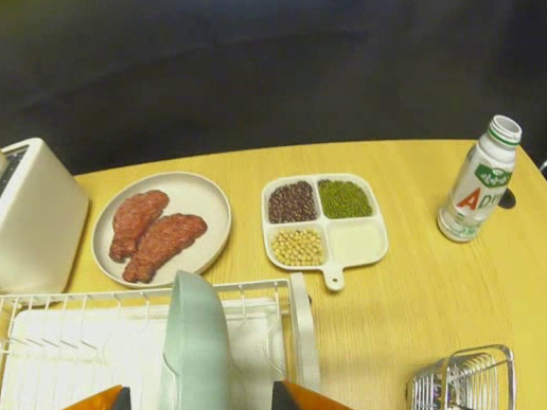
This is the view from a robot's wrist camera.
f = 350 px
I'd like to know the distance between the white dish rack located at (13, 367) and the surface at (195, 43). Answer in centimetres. 59.5 cm.
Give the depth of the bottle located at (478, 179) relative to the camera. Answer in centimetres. 34.2 cm.
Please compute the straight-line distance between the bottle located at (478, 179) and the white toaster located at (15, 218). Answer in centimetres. 52.5 cm.
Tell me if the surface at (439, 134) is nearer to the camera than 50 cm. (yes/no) No.
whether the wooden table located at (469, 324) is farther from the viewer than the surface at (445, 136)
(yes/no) No.
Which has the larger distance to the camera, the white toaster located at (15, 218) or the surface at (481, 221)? The surface at (481, 221).
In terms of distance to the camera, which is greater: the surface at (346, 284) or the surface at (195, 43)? The surface at (195, 43).
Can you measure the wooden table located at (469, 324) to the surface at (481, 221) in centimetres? 14.3 cm.
